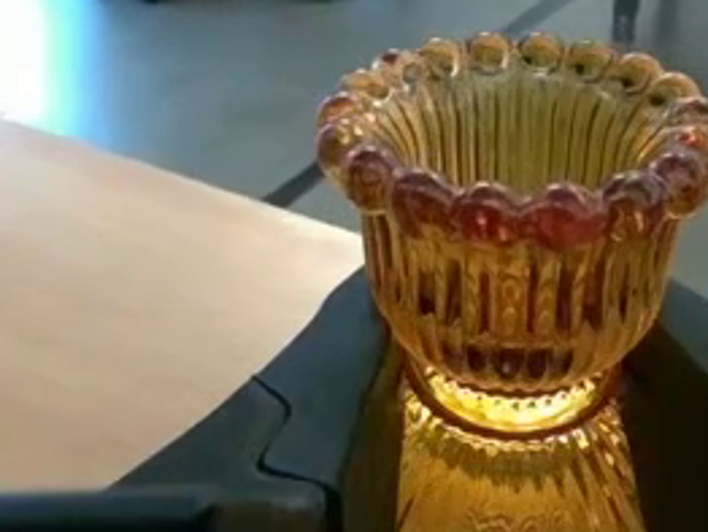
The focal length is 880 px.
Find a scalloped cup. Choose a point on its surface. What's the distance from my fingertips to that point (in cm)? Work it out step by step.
Where the fingertips would meet: at (523, 311), depth ≈ 10.9 cm
Scalloped cup: at (525, 155), depth ≈ 9.6 cm
Forward = object depth − fingertip depth = 9.6 − 10.9 = -1.3 cm
Right of the fingertips ≈ -0.1 cm
Down from the fingertips ≈ -1.9 cm
Total distance = √(forward² + right² + down²) = √((-1.3)² + (-0.1)² + (-1.9)²) = 2.3 cm
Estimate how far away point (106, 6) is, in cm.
327.9
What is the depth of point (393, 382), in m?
0.08
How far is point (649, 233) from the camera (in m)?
0.07
